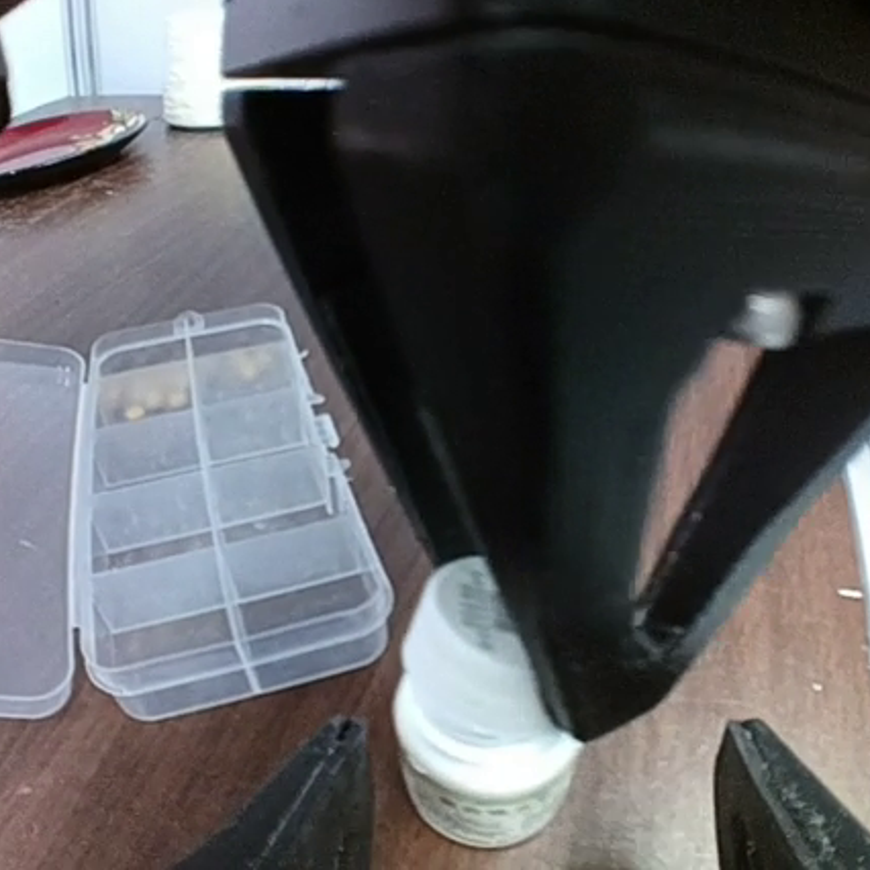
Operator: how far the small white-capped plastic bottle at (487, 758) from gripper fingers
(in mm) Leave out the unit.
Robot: 13
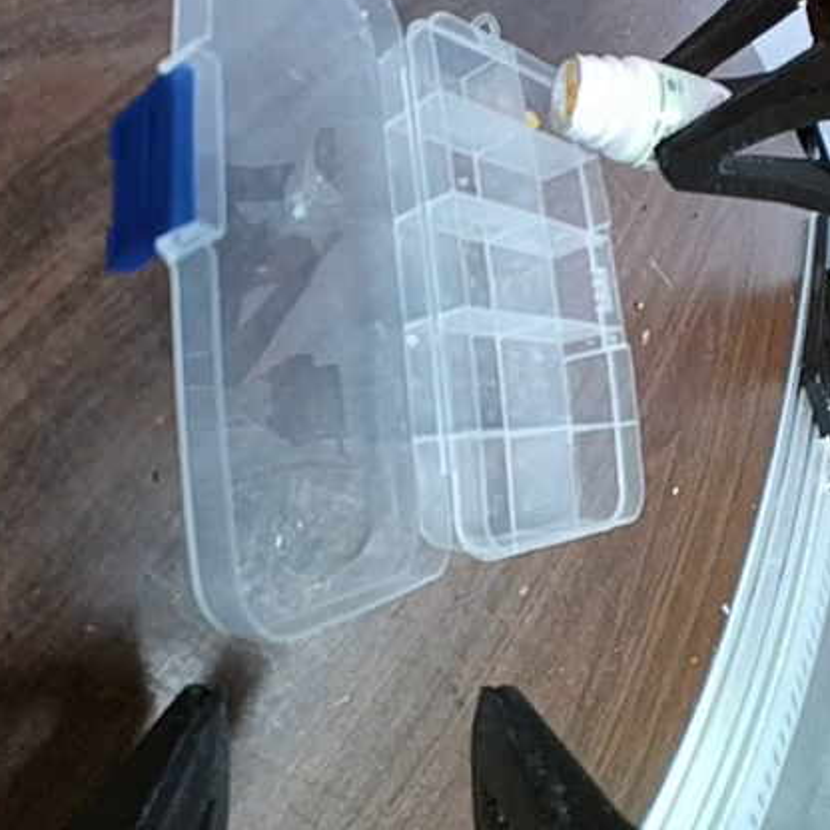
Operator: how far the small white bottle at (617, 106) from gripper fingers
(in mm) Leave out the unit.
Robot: 150
